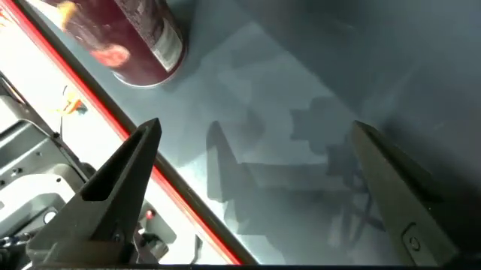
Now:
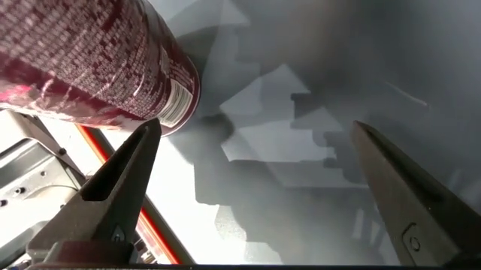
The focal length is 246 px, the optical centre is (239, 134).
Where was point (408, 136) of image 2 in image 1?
[350, 61]
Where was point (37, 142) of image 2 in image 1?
[32, 123]
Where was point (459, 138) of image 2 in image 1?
[390, 60]
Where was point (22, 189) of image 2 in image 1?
[20, 169]
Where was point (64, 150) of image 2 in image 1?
[57, 134]
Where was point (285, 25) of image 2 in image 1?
out of view
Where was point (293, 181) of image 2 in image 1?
[258, 104]
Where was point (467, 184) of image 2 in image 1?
[399, 94]
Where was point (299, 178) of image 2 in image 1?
[263, 102]
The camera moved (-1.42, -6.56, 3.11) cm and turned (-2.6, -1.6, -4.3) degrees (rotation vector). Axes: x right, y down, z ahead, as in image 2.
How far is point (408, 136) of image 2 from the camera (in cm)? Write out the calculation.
Match in image 1: (350, 61)
Lens distortion: small
Without the rotation = (350, 61) rotated by (2.6, 1.6, 4.3) degrees = (366, 57)
Disparity in y = 57 − 136 = -79 px
Pixels from centre = 57 − 134 = -77 px
Depth = (focal length × move down − pixels from centre × move ahead) / disparity = (246 × (-6.56) − (-77) × 3.11) / (-79) = (-1613.76 − (-239.47)) / (-79) = -1374.29 / (-79) = 17.4 cm
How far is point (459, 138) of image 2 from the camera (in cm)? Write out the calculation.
Match in image 1: (390, 60)
Lens distortion: small
Without the rotation = (390, 60) rotated by (2.6, 1.6, 4.3) degrees = (408, 58)
Disparity in y = 58 − 138 = -80 px
Pixels from centre = 58 − 134 = -76 px
Depth = (focal length × move down − pixels from centre × move ahead) / disparity = (246 × (-6.56) − (-76) × 3.11) / (-80) = (-1613.76 − (-236.36)) / (-80) = -1377.4 / (-80) = 17.2 cm
